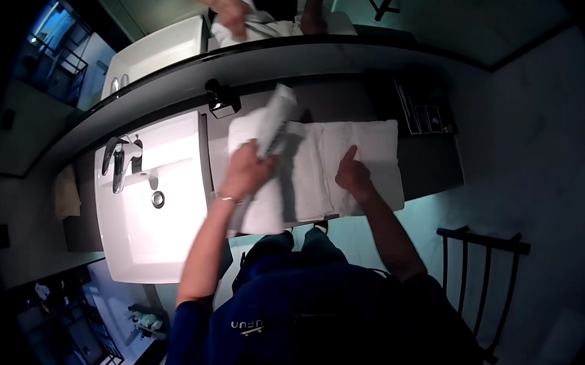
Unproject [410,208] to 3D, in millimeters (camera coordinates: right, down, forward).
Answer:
(652, 143, 1019)

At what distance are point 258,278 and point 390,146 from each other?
454 mm

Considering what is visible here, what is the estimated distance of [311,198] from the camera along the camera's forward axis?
21.07 inches

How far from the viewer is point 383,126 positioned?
20.10 inches

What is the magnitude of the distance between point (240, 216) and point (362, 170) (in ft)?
0.950

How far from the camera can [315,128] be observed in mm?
550

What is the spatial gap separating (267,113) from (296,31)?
18.14 inches

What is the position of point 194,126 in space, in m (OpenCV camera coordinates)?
(-0.272, -0.154, 0.515)

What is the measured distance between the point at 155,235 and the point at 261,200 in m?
0.530

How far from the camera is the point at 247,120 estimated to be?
424 mm

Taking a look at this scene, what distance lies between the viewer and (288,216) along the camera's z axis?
529 mm

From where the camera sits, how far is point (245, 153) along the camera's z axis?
357 mm

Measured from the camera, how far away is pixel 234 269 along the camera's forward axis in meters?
0.568

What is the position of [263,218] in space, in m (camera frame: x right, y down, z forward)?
(-0.056, 0.069, 0.390)

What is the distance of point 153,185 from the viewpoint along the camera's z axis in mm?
609

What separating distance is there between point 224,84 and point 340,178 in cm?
40.1

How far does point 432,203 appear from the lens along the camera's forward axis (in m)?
0.850
